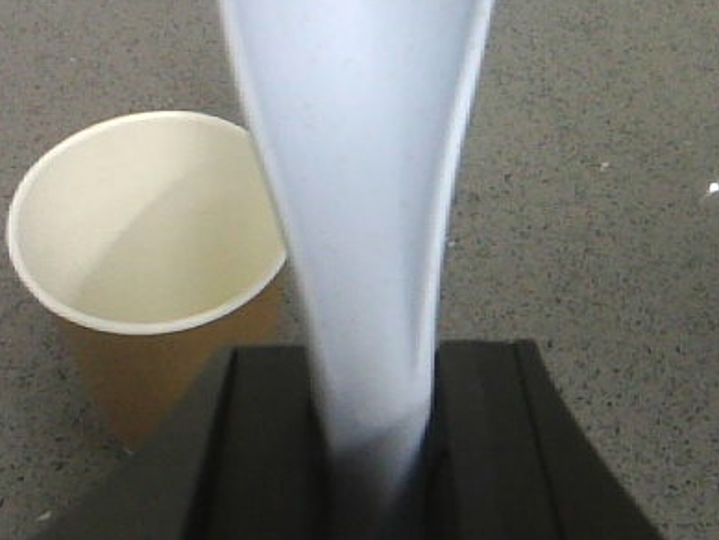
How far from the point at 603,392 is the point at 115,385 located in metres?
0.213

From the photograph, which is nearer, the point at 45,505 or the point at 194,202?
the point at 194,202

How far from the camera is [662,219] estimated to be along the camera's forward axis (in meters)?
0.469

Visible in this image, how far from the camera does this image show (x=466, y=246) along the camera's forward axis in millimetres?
453

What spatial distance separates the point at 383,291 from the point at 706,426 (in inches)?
13.41

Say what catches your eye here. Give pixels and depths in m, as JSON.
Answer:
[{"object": "pale-blue soup spoon", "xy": [357, 47], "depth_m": 0.103}]

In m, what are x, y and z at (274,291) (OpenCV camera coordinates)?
(-0.027, 0.007, 0.287)

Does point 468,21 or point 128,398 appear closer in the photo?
point 468,21

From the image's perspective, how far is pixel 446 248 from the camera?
0.451 metres

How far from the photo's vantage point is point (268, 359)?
10.7cm

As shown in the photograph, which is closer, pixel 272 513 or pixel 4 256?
pixel 272 513

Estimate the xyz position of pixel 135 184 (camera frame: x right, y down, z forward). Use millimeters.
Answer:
(-80, -31, 327)

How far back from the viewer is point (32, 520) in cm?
36.2

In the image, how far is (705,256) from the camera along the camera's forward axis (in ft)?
1.495

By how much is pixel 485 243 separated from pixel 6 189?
9.46 inches

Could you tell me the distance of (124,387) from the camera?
0.304 metres

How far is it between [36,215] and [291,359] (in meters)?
0.216

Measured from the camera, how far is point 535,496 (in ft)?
0.279
